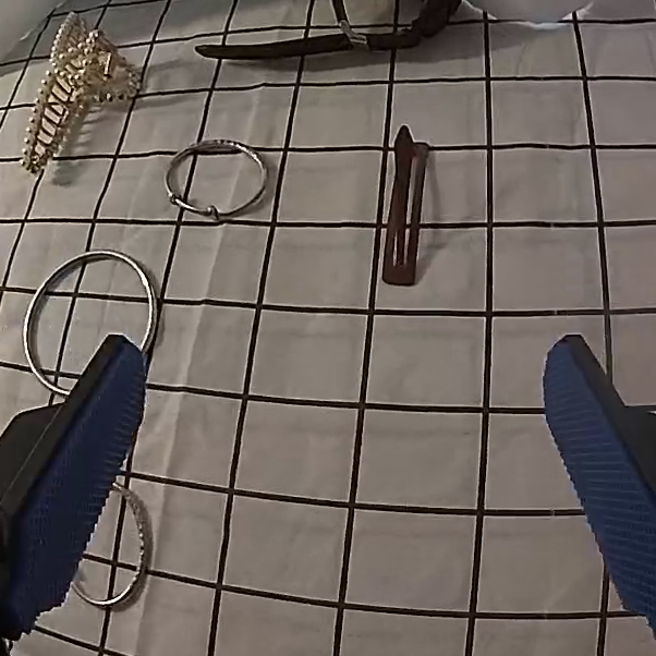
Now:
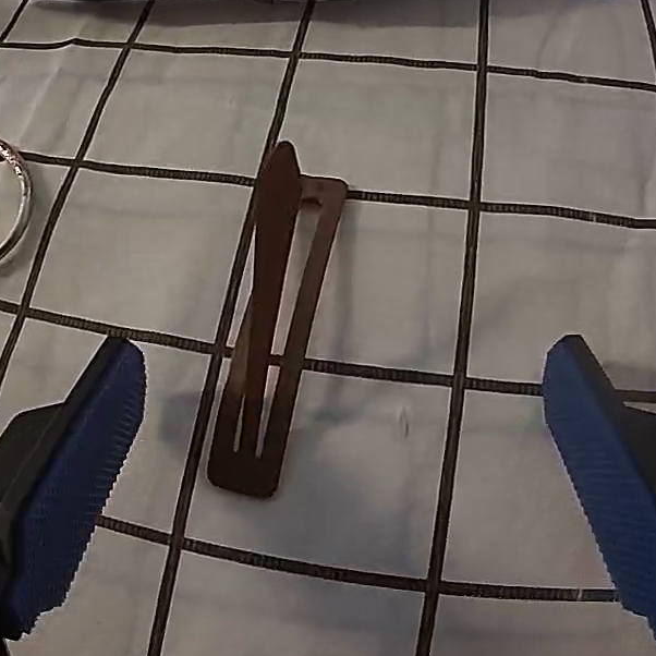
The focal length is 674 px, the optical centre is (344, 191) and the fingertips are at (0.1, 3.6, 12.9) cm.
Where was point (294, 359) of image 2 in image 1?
[415, 224]
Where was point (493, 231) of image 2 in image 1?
[501, 158]
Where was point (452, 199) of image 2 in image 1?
[479, 145]
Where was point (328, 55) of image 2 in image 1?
[408, 80]
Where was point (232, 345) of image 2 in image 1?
[385, 222]
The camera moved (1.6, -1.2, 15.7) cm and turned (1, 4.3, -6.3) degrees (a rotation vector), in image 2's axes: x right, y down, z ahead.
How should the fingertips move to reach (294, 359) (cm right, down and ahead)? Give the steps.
Same point in image 1: (415, 224)
Lens distortion: small
Corrected for the turn = (415, 224) rotated by (-1, -4.3, 6.3) degrees = (360, 240)
Shift in y = 240 − 359 = -119 px
Pixels from centre = 240 − 191 = 49 px
Depth = (focal length × move down − pixels from centre × move ahead) / shift = (674 × (-1.2) − 49 × 15.7) / (-119) = (-808.8 − 769.3) / (-119) = -1578.1 / (-119) = 13.3 cm
Right of the camera = (x − centre x) × depth / focal length = (294 − 344) × 13.3 / 674 = -1.0 cm
Down from the camera = (y − centre y) × depth / focal length = (359 − 191) × 13.3 / 674 = 3.3 cm
Offset = (right, down, depth) − fingertips = (-1.0, 3.3, 13.3) − (0.1, 3.6, 12.9) = (-1.1, -0.3, 0.4) cm
Would closing now pinch that exact spot? yes
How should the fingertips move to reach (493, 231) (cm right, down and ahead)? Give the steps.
Same point in image 1: (501, 158)
Lens distortion: too large to triangulate
Estimated depth ≈ 13.7 cm
Right of the camera = (x − centre x) × depth / focal length = (493 − 344) × 13.7 / 674 = 3.0 cm
Down from the camera = (y − centre y) × depth / focal length = (231 − 191) × 13.7 / 674 = 0.8 cm
Offset = (right, down, depth) − fingertips = (3.0, 0.8, 13.7) − (0.1, 3.6, 12.9) = (2.9, -2.8, 0.8) cm
Would closing now pinch that exact spot? no
